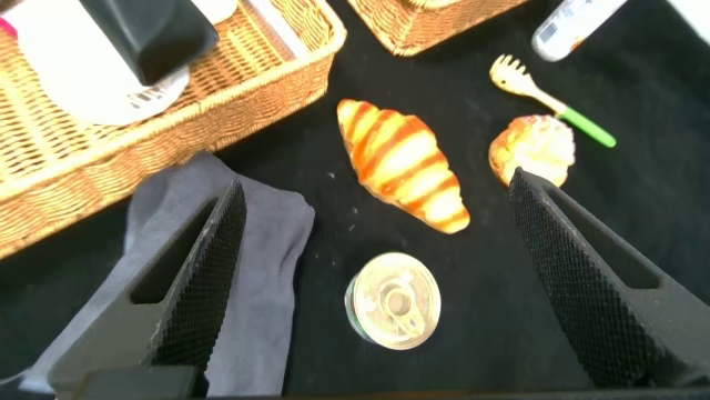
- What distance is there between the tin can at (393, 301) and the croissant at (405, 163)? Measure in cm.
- ~11.1 cm
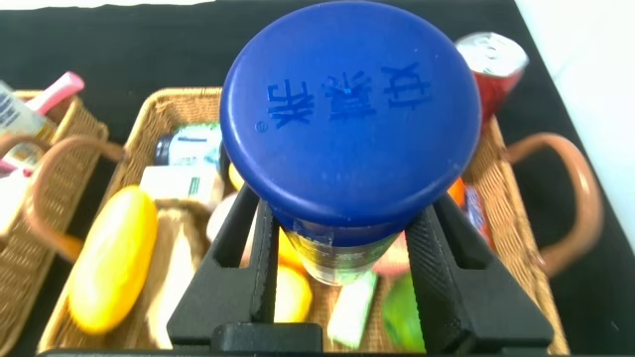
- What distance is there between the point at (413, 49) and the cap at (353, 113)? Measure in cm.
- ~2.1 cm
